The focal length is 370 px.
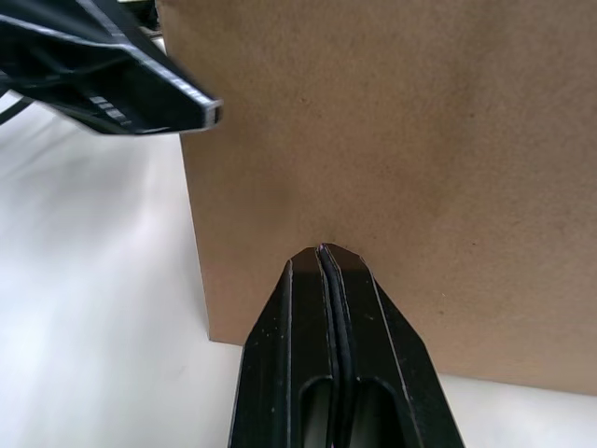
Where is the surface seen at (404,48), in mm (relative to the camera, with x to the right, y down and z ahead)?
(21, -32, 68)

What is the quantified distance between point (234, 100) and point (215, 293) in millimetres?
69

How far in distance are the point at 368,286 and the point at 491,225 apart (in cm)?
3.6

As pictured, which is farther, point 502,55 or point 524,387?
point 524,387

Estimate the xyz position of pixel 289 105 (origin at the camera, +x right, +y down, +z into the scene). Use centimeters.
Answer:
(-0.1, -2.5, 7.9)

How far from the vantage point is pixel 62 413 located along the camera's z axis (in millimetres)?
138

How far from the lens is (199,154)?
8.9cm

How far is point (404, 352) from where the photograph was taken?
0.201 feet

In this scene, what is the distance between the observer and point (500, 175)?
0.08 metres

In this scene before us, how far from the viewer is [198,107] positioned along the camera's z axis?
0.07 m

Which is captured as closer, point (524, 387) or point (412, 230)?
point (412, 230)

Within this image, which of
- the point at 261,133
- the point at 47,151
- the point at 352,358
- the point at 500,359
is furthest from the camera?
the point at 47,151

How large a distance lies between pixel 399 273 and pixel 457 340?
3.7 centimetres

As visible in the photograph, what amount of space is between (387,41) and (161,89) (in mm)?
49

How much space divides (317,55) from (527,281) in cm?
7.7

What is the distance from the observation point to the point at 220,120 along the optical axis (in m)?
0.08

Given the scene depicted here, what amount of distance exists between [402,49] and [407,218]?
0.126 ft

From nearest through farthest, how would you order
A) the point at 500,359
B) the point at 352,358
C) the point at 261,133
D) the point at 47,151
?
1. the point at 352,358
2. the point at 261,133
3. the point at 500,359
4. the point at 47,151

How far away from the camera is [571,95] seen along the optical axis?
0.219ft

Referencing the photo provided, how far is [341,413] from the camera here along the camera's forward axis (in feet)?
0.20

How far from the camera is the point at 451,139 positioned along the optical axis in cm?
7.5

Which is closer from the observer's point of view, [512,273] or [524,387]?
[512,273]

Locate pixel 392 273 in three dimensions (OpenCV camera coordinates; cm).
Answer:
(2.8, 1.4, 10.2)
